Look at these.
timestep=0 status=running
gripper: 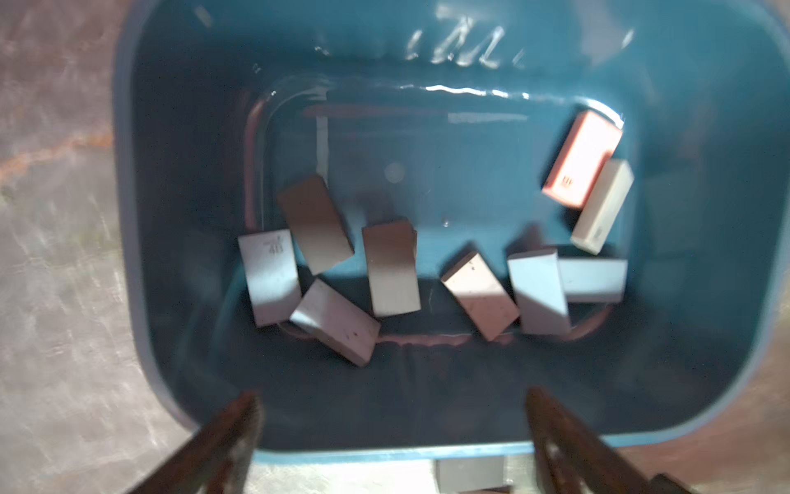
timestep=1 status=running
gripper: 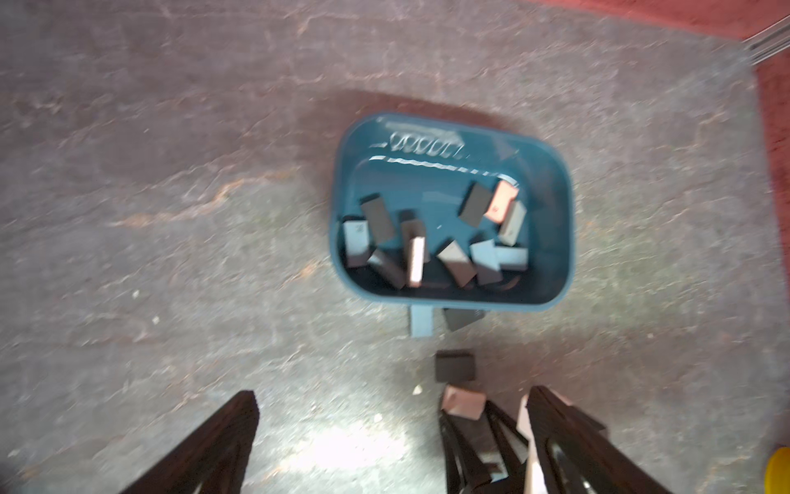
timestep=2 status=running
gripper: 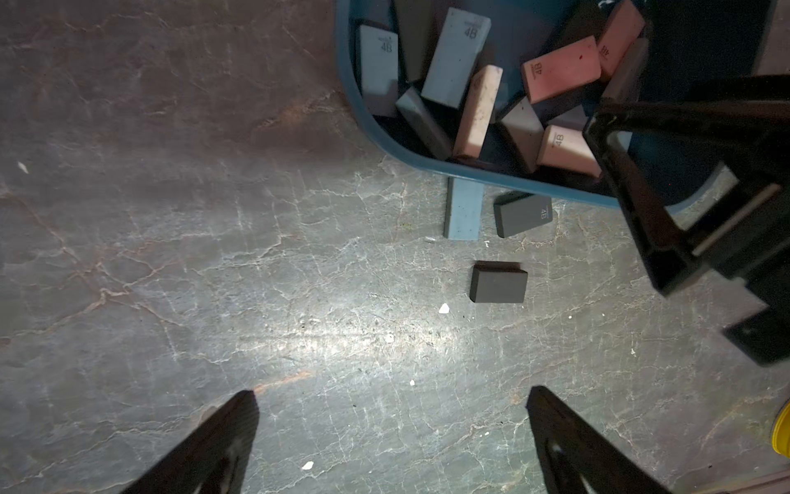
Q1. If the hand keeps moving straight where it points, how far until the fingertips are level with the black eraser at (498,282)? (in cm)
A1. Approx. 12.0 cm

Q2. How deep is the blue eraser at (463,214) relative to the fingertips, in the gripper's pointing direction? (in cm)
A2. Approx. 12.6 cm

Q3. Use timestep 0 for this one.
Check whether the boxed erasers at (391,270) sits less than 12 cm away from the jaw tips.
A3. Yes

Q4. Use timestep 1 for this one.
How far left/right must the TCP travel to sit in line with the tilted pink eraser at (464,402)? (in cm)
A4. 7.8 cm to the right

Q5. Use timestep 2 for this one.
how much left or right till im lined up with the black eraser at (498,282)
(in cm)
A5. 8.4 cm to the right

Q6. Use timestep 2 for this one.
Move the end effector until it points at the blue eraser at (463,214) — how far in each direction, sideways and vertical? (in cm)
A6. 5.2 cm to the right / 1.6 cm up

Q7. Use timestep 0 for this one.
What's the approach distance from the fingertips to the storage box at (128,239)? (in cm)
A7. Approx. 1.6 cm

